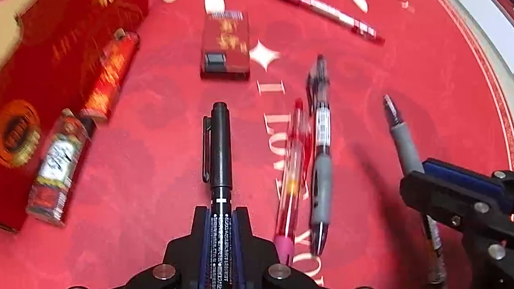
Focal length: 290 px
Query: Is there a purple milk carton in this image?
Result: No
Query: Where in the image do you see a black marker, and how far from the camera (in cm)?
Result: (220, 153), 14 centimetres
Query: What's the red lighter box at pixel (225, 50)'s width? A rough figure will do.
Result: Probably around 3 centimetres.
